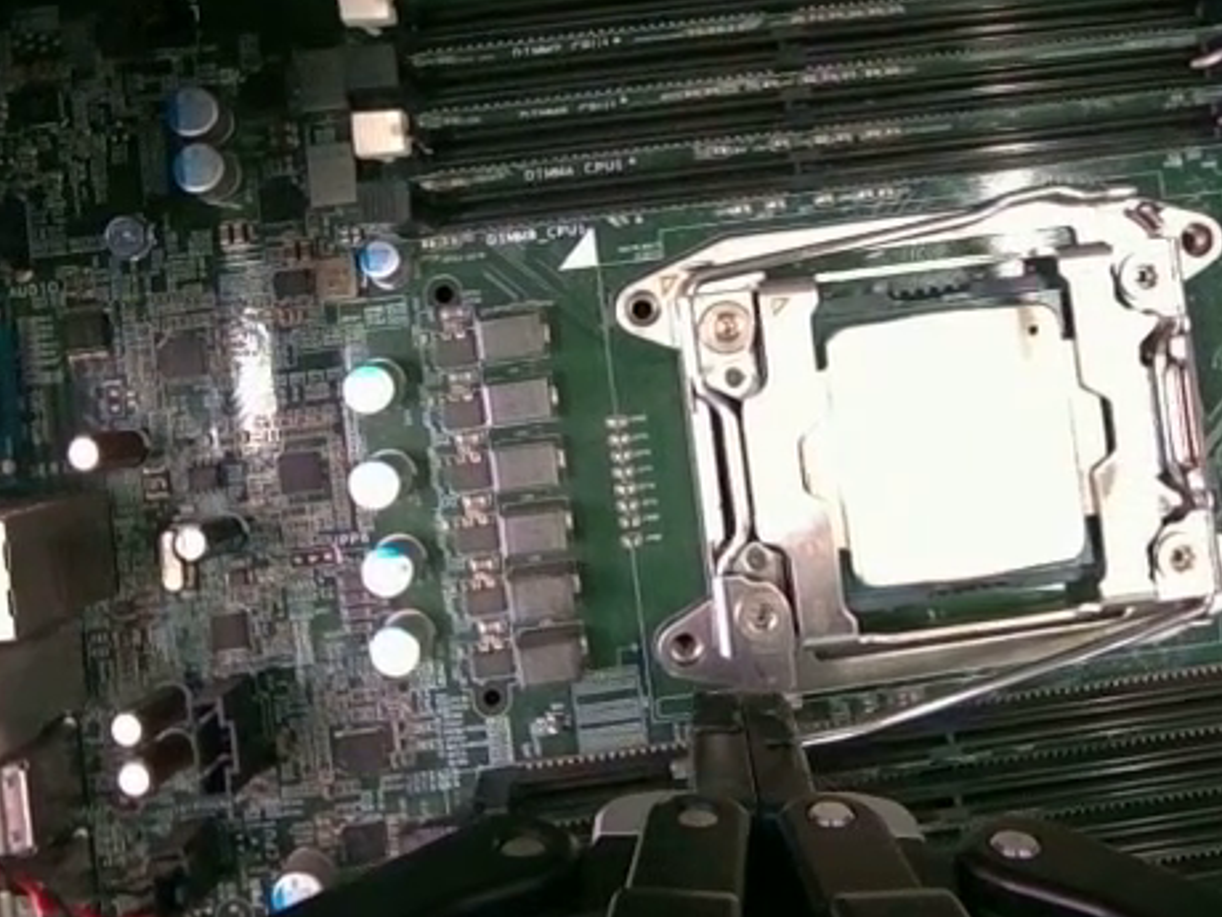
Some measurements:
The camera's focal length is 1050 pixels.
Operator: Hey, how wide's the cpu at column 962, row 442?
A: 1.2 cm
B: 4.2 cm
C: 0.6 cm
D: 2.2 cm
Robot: B
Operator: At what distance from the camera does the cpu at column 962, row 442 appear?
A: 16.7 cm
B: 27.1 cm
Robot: A
